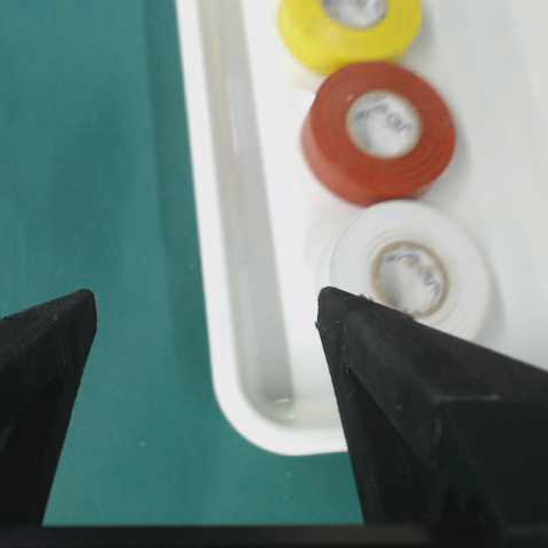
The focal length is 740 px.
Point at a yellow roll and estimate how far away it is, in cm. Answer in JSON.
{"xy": [330, 34], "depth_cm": 37.1}
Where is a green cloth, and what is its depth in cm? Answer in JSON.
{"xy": [35, 183], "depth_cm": 34.7}
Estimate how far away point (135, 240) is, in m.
0.343
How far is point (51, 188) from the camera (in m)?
0.347
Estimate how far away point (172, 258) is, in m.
0.342
